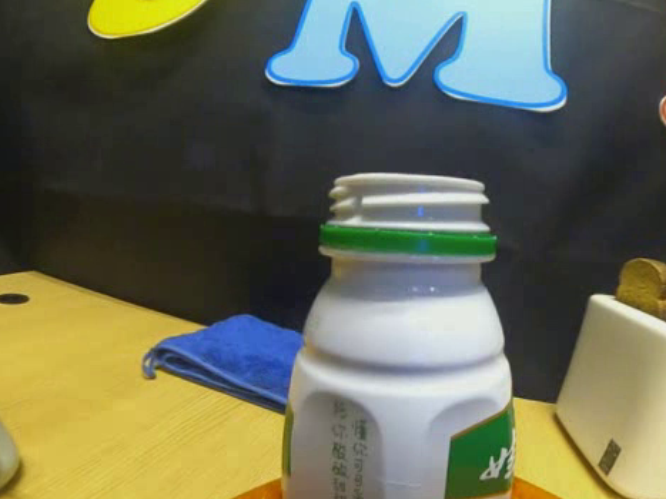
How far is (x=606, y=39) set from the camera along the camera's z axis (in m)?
0.43

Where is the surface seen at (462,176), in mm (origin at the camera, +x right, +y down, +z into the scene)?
(142, -95, 485)

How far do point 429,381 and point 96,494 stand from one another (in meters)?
0.28

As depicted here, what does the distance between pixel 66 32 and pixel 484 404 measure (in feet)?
2.85

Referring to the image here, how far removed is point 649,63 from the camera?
418 millimetres

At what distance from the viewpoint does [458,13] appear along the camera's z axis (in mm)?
467

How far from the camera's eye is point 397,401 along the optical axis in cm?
7.8

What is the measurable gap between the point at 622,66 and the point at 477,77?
0.617ft

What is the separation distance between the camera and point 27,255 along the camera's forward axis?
65.6 centimetres

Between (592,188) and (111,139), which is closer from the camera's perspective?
(592,188)

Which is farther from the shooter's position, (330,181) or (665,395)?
(330,181)

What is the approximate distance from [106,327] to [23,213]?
12.26 inches

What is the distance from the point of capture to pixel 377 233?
85mm

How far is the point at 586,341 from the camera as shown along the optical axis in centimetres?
39.8

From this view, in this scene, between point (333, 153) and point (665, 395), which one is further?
point (333, 153)

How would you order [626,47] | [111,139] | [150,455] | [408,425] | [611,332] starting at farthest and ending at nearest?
[111,139] → [626,47] → [611,332] → [150,455] → [408,425]

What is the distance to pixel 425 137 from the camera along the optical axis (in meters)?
0.49

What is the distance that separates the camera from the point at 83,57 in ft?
1.99

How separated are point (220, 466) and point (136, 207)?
1.469ft

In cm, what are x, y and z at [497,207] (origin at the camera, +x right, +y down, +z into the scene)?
(18.1, -5.5, 48.0)

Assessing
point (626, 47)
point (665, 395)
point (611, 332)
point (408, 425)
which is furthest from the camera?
point (626, 47)

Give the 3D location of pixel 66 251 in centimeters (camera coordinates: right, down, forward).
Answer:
(-43.5, -0.5, 64.9)

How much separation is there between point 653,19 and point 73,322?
89.0cm
